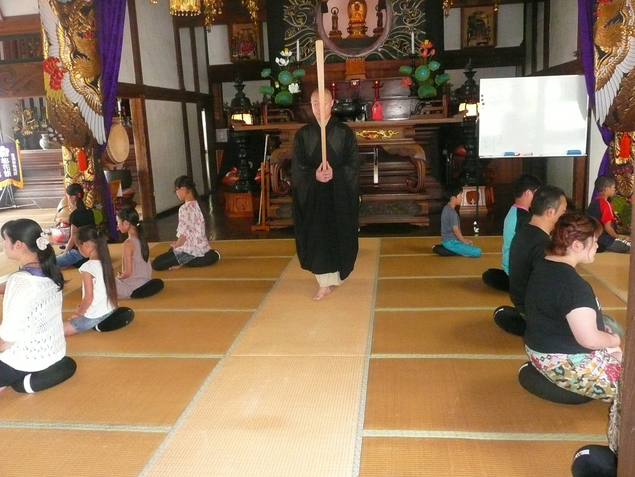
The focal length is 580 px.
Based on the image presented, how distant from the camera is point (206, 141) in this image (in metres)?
9.93

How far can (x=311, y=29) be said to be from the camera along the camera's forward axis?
29.9 feet

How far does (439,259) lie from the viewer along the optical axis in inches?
185

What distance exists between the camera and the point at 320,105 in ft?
11.5

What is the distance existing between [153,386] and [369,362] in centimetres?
101

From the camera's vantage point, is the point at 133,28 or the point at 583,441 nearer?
the point at 583,441

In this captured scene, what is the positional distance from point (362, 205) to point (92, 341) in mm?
3836

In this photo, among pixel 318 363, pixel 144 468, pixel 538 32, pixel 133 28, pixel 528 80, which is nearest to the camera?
pixel 144 468

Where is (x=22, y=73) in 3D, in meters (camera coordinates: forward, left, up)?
(6.36, 3.30, 1.85)

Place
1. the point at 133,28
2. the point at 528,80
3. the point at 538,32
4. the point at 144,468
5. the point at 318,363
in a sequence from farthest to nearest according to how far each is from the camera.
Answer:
the point at 538,32, the point at 133,28, the point at 528,80, the point at 318,363, the point at 144,468

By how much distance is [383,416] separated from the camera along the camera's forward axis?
226 centimetres

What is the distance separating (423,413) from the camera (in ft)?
7.46

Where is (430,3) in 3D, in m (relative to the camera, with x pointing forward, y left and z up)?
(8.71, -1.72, 3.56)

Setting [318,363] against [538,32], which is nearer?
[318,363]

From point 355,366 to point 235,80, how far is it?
6.79 meters

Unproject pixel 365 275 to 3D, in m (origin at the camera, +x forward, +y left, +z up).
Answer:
(4.32, -0.36, -0.27)

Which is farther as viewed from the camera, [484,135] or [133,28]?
[133,28]

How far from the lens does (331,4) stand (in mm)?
9291

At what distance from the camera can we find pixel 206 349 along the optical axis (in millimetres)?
3003

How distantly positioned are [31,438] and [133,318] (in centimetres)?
132

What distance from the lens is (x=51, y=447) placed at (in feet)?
6.95

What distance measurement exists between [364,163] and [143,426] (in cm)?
559

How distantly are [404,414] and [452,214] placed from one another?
2693mm
